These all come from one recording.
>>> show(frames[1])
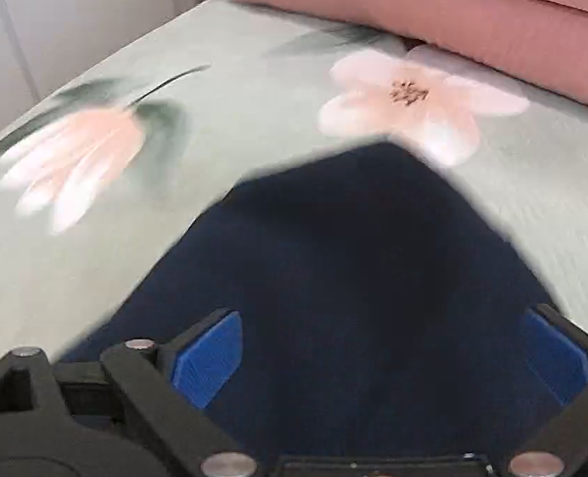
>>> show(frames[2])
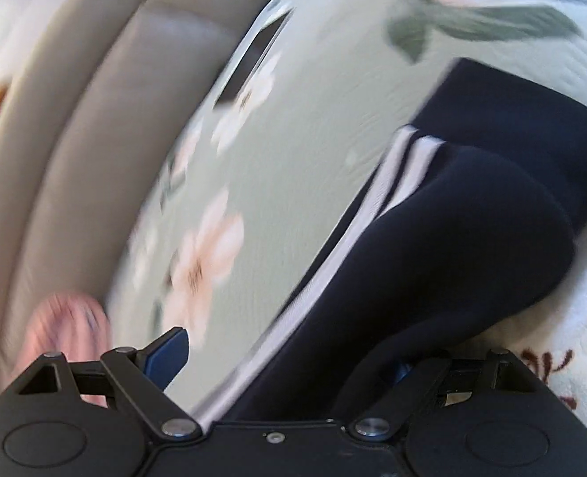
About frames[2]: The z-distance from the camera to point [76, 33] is 70.2 centimetres.
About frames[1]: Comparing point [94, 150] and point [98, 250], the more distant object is point [94, 150].
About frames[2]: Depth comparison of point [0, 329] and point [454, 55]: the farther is point [0, 329].
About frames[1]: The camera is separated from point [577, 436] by 5.9 centimetres.
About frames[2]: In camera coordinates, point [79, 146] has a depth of 79.5 centimetres.
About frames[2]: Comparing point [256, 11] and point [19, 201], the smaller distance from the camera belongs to point [19, 201].
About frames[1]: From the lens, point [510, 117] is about 38.1 centimetres away.
